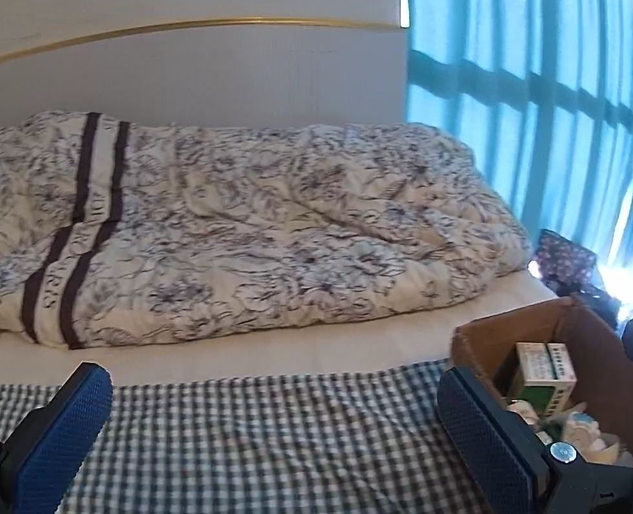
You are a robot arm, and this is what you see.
1. The green-and-white carton near 544,369 — depth in centimetres?
about 44.3 centimeters
2. What distance is the spot at 472,487 from the camera at in centimetres?
about 39.8 centimeters
3. Compare the depth of the spot at 147,235 and the spot at 365,39; which is closer to the camera?
the spot at 147,235
4. camera to the spot at 324,109 distance pls
Measure in centimetres.
about 132.5 centimeters
5. Which is closer to where the photo was taken from, the spot at 423,415 or the spot at 29,113?
the spot at 423,415
